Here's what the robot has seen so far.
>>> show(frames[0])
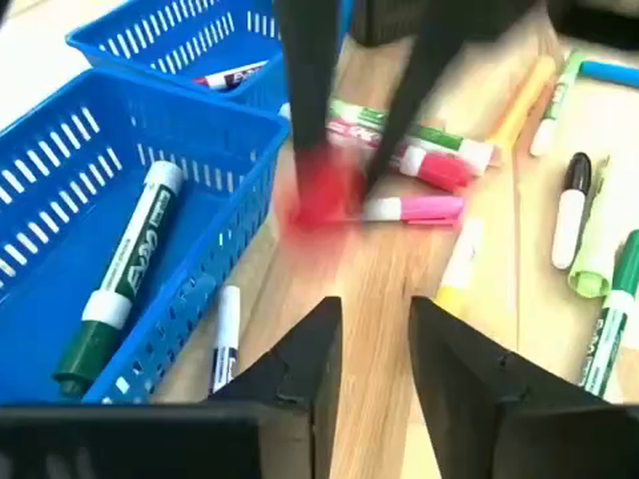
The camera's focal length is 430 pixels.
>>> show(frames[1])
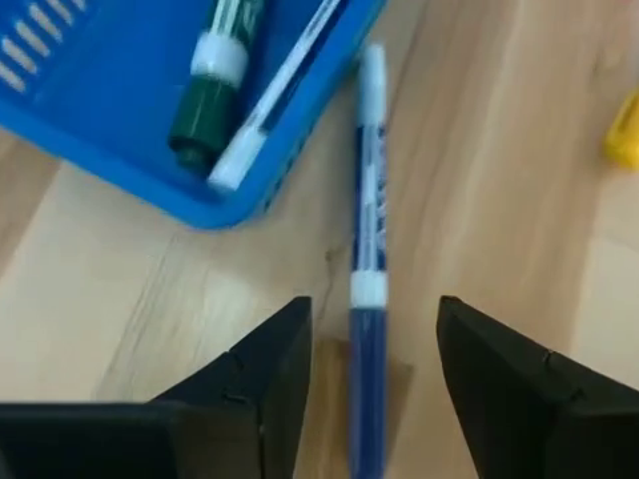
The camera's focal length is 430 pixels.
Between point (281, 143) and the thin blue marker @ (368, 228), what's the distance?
My estimate is 5.2cm.
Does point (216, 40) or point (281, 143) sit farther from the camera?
Point (216, 40) is the more distant one.
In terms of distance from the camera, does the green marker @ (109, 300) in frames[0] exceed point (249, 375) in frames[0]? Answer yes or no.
Yes.
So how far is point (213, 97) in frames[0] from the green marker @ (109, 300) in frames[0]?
They're about 10.2cm apart.
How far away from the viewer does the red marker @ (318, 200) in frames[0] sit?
About 12.0cm.
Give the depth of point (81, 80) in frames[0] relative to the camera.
The camera is 21.5cm from point (81, 80) in frames[0].
